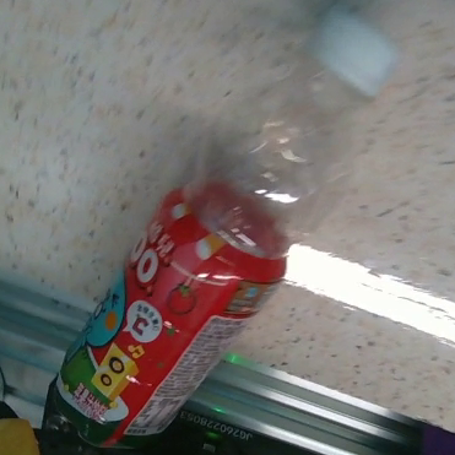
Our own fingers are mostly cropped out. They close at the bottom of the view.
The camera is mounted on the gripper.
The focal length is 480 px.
Operator: How much approach distance remains between the fingertips and the bottle at (x=204, y=266)? I need it in inches. Use a full sentence.
Robot: Only counting the approach direction, the bottle at (x=204, y=266) is forward of the fingertip plane by 3.5 inches.
Operator: How much approach distance remains between the fingertips and the label at (x=188, y=291)? I need it in inches. Use a full sentence.
Robot: Only counting the approach direction, the label at (x=188, y=291) is forward of the fingertip plane by 3.5 inches.
Operator: can u tell if the bottle at (x=204, y=266) is left or right of gripper
Use a full sentence.
Robot: For alignment with the bottle at (x=204, y=266), the direction of travel is left.
Operator: How far left/right must the TCP travel to sit in line with the label at (x=188, y=291)? I need it in inches. Use a full sentence.
Robot: The off-center distance of the label at (x=188, y=291) from the gripper centerline is 1.2 inches left.
